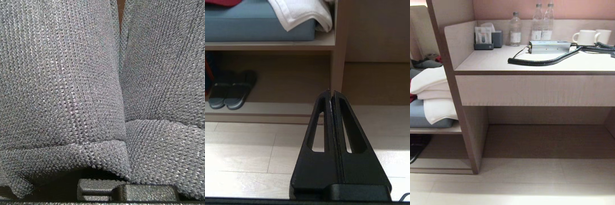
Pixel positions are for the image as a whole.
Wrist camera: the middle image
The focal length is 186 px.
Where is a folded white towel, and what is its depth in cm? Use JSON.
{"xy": [300, 14], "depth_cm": 56.2}
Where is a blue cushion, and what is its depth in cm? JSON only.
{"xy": [217, 26], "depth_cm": 60.2}
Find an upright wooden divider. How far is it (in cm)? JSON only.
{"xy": [337, 51], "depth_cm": 62.4}
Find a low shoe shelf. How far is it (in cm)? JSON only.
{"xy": [269, 110], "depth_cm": 89.5}
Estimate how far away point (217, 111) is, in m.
0.895
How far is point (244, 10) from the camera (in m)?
0.597
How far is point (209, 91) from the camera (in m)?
0.973
